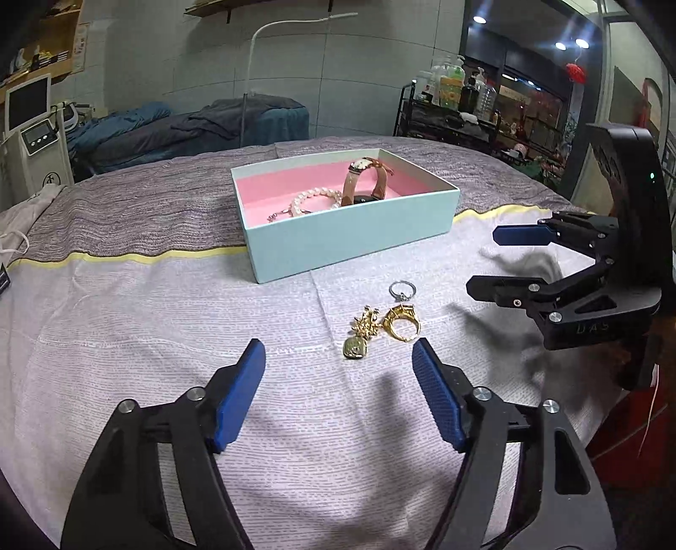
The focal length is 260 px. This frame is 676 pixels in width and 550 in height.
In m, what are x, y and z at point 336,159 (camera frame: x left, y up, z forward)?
(0.001, 0.143, 0.306)

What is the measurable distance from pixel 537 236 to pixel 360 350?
171 mm

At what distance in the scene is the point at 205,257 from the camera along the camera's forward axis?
211 millimetres

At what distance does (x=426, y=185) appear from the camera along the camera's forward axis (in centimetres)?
26.3

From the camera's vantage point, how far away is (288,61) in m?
1.13

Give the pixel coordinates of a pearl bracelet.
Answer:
[314, 199]

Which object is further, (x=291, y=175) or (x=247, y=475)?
(x=291, y=175)

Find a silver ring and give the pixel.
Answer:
(402, 289)

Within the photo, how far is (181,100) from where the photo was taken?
1.34 metres

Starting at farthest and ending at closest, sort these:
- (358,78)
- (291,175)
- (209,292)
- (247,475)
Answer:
(358,78) > (291,175) > (209,292) > (247,475)

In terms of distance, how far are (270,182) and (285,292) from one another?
167 millimetres

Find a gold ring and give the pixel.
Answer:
[404, 326]

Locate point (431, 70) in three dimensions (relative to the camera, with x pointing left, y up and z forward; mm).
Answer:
(-458, 983, 916)

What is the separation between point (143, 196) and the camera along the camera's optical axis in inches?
11.94

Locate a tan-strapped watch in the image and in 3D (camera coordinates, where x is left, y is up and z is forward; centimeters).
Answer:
[367,181], at (-4.2, 12.6, 34.3)

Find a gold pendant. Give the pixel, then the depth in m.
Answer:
(359, 339), 0.153 m

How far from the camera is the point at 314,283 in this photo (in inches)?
7.52

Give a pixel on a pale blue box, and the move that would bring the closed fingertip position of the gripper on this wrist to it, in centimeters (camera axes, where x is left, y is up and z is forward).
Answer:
[350, 237], offset (-1.0, 6.2, 6.9)

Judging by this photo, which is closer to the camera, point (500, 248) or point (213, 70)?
point (500, 248)

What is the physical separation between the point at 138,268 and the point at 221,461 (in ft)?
0.62

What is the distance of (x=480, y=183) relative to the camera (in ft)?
1.27

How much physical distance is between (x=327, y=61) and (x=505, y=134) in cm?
360.7

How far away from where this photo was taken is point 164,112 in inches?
51.58
